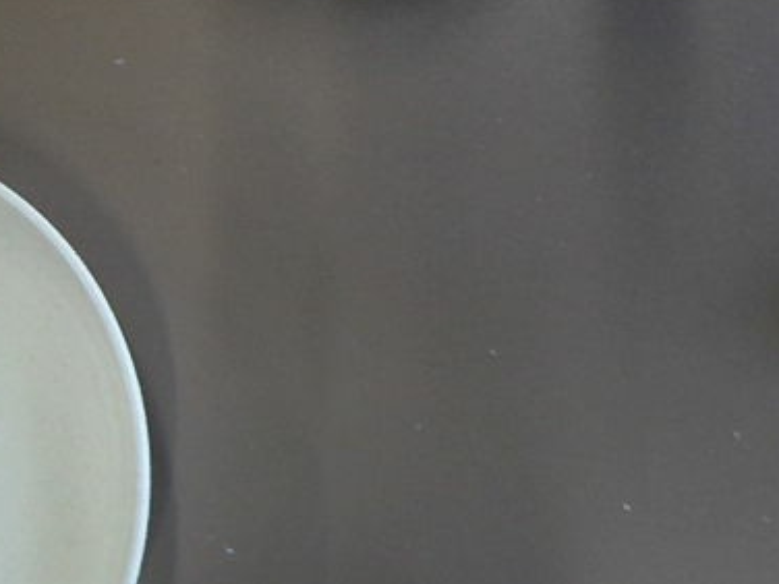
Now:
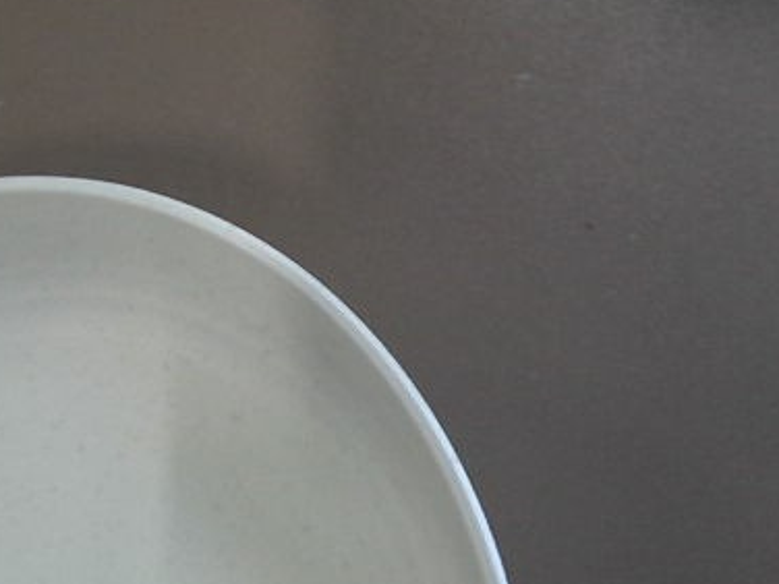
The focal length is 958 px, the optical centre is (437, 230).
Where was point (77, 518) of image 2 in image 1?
out of view
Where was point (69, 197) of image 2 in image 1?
out of view
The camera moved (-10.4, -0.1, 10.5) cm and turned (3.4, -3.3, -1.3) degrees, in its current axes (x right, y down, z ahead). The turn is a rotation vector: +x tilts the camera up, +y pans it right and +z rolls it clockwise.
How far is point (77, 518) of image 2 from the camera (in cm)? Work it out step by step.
Same point in image 1: out of view, so can't triangulate
Estimated depth ≈ 20.5 cm
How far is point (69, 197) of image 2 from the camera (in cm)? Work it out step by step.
Same point in image 1: out of view, so can't triangulate
Estimated depth ≈ 20.0 cm
